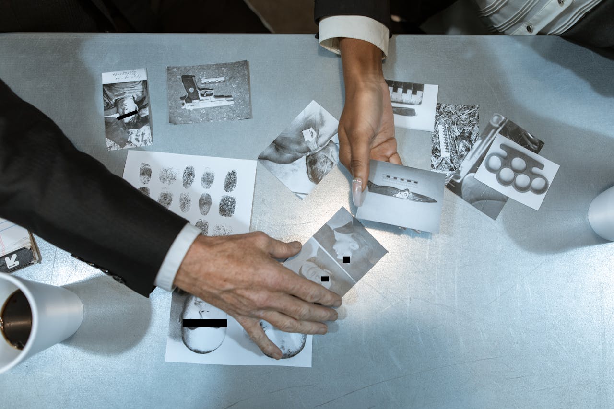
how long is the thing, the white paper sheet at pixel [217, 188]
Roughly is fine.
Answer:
29 centimeters
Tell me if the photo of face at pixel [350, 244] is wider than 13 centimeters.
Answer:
Nope
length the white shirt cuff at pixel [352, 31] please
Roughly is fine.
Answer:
9 centimeters
